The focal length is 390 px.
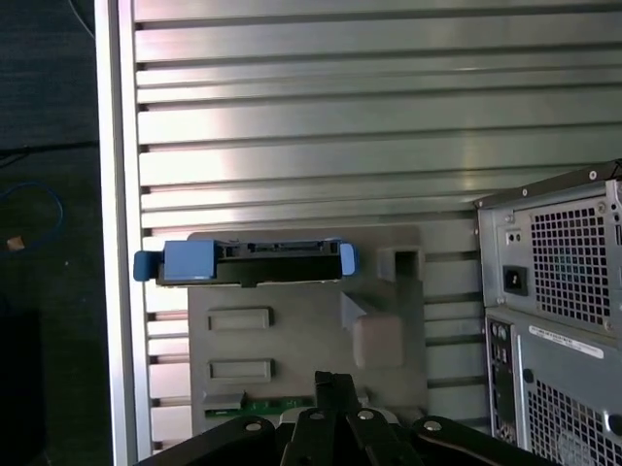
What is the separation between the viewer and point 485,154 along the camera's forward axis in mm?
372

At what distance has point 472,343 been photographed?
365 mm

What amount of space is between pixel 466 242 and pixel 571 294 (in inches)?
4.55

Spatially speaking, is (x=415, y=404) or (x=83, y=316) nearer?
(x=415, y=404)

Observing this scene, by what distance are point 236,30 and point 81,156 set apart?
41.89 inches

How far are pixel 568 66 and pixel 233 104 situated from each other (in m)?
0.332

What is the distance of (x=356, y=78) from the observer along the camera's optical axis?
37.1 centimetres

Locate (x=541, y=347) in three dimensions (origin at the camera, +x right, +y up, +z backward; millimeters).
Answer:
(165, -78, -272)

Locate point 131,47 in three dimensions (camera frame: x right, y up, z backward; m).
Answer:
(-0.173, 0.183, -0.366)

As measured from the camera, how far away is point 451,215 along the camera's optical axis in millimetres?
370

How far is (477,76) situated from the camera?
14.73 inches

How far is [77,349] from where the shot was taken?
1177 mm

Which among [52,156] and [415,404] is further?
[52,156]

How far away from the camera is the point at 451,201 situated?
369mm

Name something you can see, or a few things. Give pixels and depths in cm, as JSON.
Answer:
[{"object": "blue plastic carrier", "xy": [258, 262], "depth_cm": 20.8}]

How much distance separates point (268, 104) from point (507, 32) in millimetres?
247

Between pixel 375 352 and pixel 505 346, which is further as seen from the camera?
pixel 505 346

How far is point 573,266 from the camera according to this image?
25.7 cm
